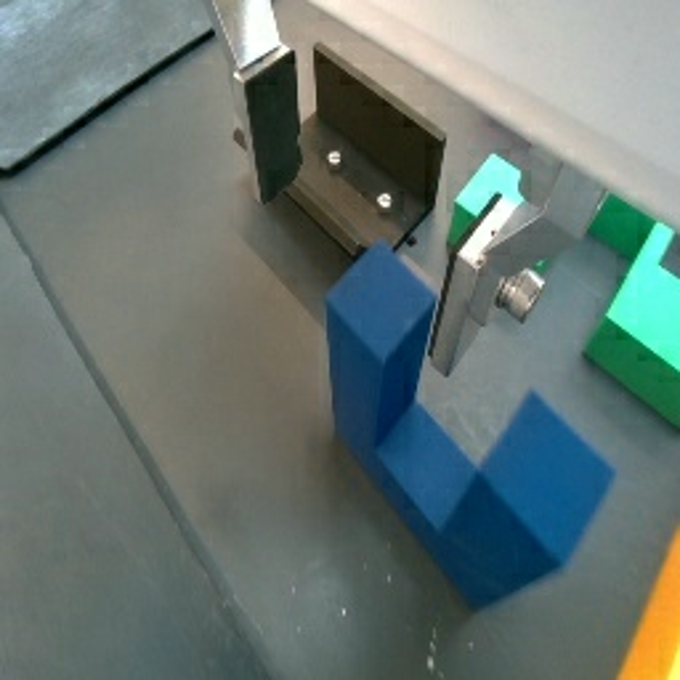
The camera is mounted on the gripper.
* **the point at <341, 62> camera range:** 30 cm
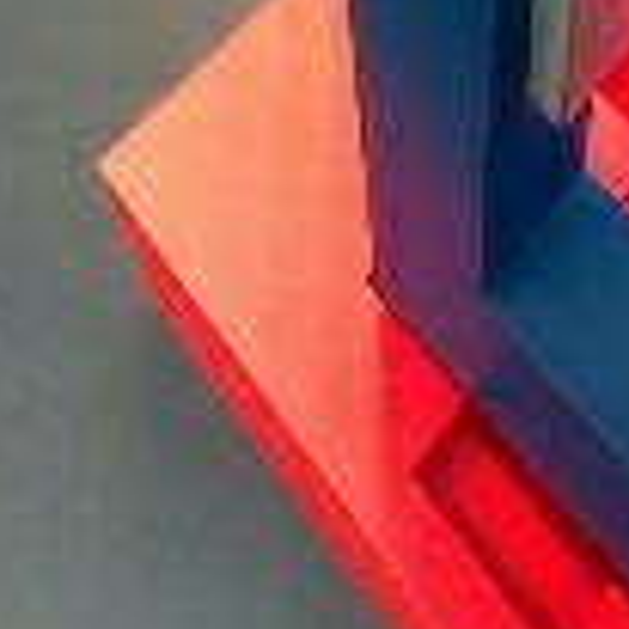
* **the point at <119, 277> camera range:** 28 cm
